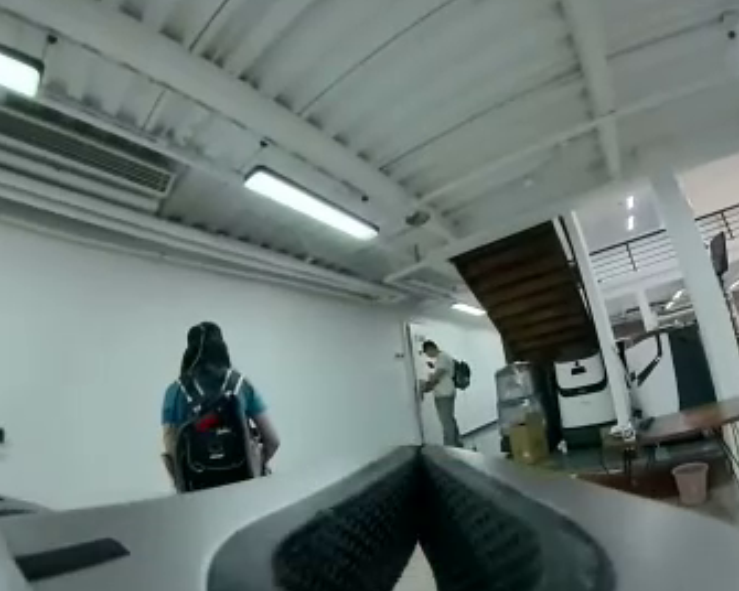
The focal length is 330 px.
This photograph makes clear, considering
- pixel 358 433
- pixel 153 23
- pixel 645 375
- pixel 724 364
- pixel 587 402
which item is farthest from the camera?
pixel 358 433

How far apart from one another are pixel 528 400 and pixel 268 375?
276.2cm

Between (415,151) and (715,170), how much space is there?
105.06 inches

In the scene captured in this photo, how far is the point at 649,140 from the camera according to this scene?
1873 millimetres

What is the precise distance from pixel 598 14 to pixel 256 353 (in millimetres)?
3592

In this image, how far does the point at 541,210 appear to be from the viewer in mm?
2679

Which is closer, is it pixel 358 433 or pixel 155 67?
pixel 155 67

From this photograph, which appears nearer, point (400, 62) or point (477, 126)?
point (400, 62)

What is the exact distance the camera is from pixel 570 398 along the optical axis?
3.040 m

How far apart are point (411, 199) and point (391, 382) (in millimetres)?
2649

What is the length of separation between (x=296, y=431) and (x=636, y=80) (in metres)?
3.962

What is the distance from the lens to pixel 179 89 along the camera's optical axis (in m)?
1.472

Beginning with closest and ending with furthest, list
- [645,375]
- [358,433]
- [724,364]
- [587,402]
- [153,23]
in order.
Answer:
[153,23]
[724,364]
[645,375]
[587,402]
[358,433]

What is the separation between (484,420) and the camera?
4584mm

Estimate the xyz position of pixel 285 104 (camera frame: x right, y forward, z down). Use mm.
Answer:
(-517, 1808, -1113)

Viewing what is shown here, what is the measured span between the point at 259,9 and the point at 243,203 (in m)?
1.493

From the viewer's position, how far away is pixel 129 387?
227.7 centimetres

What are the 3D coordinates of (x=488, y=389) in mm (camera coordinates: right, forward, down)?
(1814, 4858, 1469)

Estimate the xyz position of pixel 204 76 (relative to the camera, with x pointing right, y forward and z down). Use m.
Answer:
(-0.938, 1.573, -1.181)

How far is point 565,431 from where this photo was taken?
297.8 cm

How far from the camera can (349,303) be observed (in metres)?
4.349

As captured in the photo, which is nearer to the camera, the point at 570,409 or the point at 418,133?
the point at 418,133

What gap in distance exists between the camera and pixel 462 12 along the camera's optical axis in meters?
1.288
